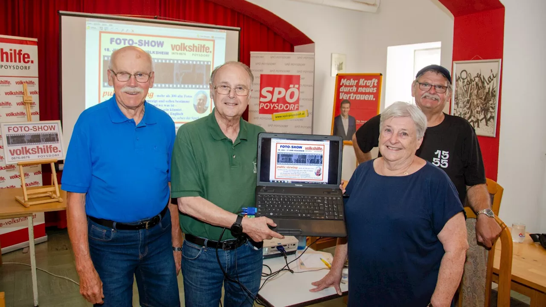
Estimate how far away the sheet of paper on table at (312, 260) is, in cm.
237.9
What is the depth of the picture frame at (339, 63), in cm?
634.4
